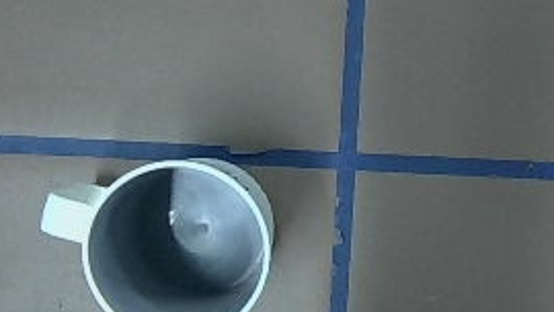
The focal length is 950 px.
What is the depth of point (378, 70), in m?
0.521
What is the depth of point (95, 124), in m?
0.517
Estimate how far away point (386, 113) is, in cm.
52.2
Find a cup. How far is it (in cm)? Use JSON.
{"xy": [173, 239], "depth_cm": 52.1}
